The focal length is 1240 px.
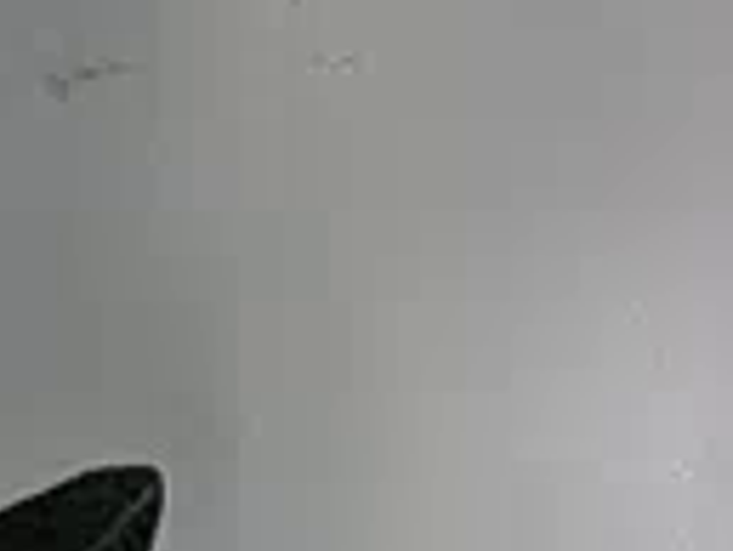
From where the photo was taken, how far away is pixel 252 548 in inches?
9.60

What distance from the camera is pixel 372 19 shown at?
26.6cm

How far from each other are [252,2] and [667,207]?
10.7cm

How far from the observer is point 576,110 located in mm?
282

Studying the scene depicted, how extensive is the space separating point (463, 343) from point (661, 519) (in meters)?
0.062

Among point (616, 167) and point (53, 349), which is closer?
point (53, 349)

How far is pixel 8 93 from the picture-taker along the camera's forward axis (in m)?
0.238

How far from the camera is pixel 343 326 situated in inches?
10.06

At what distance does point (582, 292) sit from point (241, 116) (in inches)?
3.31

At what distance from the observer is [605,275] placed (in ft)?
0.917

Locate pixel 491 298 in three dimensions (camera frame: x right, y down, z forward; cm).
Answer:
(2.8, 0.5, 26.8)

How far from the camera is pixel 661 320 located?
0.284 m

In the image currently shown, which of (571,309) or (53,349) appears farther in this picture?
(571,309)

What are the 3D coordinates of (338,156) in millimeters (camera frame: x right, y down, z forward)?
(-5, -25, 260)

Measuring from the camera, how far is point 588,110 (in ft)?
0.931

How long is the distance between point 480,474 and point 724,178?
0.097 metres

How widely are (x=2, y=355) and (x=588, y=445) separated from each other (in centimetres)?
11.9

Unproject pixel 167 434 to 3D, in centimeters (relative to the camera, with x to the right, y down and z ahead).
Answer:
(-3.4, 2.8, 24.1)

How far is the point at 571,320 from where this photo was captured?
275mm

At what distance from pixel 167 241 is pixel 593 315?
3.70 inches
